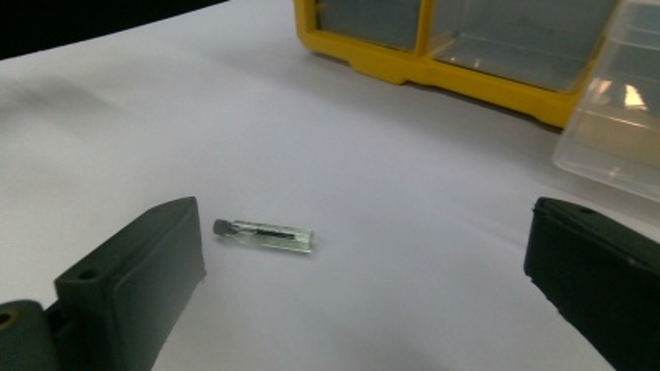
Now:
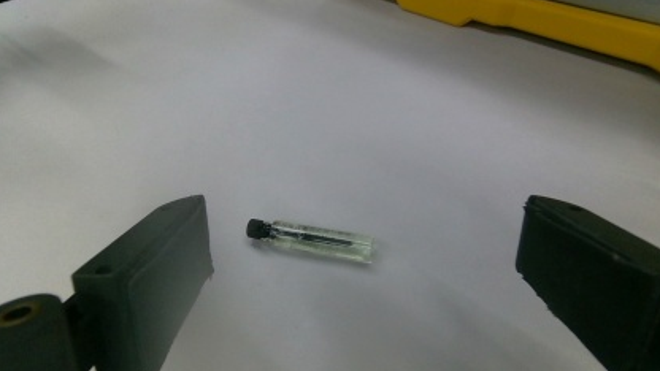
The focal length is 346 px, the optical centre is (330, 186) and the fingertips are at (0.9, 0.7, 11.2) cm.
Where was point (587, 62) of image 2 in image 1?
[492, 112]
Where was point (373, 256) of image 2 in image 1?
[311, 246]
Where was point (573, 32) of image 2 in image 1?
[478, 90]
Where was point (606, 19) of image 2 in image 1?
[499, 82]
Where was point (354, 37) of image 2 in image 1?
[315, 91]
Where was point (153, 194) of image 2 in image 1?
[141, 203]
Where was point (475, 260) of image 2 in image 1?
[394, 250]
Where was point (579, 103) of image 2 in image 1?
[483, 141]
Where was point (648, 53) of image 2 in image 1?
[530, 106]
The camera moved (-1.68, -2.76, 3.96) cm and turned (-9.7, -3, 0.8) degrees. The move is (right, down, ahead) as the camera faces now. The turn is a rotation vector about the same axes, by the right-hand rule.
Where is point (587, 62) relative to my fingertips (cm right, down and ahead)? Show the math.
Same point in image 1: (492, 112)
Lens distortion: small
Without the rotation = (492, 112) rotated by (9.7, 3, -0.8) degrees = (523, 42)
Shift in x = 523 − 587 = -64 px
Pixels from centre = 523 − 330 = 193 px
Depth = (focal length × move right − pixels from centre × move ahead) / shift = (346 × (-1.68) − 193 × 3.96) / (-64) = (-581.28 − 764.28) / (-64) = -1345.56 / (-64) = 21.0 cm
Right of the camera ≈ 15.8 cm
Down from the camera ≈ -7.6 cm
From the fingertips = (right, down, depth) − fingertips = (15.8, -7.6, 21.0) − (0.9, 0.7, 11.2) = (14.9, -8.3, 9.8) cm
If I closed now, would that point be between the fingertips? no
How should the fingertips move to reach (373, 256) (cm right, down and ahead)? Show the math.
Same point in image 1: (311, 246)
Lens distortion: small
Without the rotation = (311, 246) rotated by (9.7, 3, -0.8) degrees = (330, 187)
Shift in y = 187 − 256 = -69 px
Pixels from centre = 187 − 186 = 1 px
Depth = (focal length × move down − pixels from centre × move ahead) / shift = (346 × (-2.76) − 1 × 3.96) / (-69) = (-954.96 − 3.96) / (-69) = -958.92 / (-69) = 13.9 cm
Right of the camera = (x − centre x) × depth / focal length = (373 − 330) × 13.9 / 346 = 1.7 cm
Down from the camera = (y − centre y) × depth / focal length = (256 − 186) × 13.9 / 346 = 2.8 cm
From the fingertips = (right, down, depth) − fingertips = (1.7, 2.8, 13.9) − (0.9, 0.7, 11.2) = (0.8, 2.1, 2.7) cm
If I closed now, would that point be between the fingertips? no
